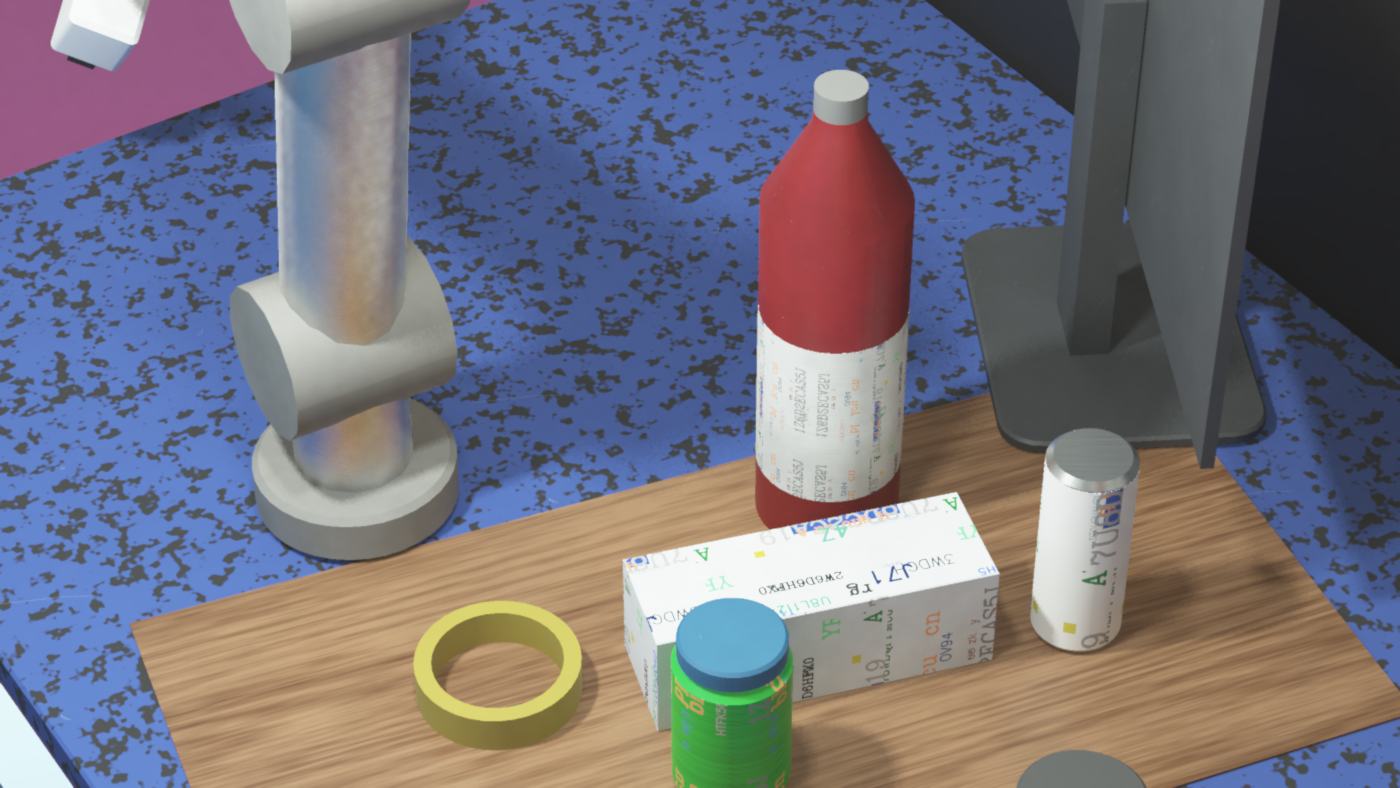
Query: distance camera the bottle near (832,316)
Answer in feet. Roughly is fine.
Result: 6 ft
Query: closer one? the spot at pixel (443,274) / the monitor near (1188,224)
Result: The monitor near (1188,224)
Query: What depth would a depth sensor at the camera report for the jar near (731,697) (feet)? Roughly is fine.
Result: 6 ft
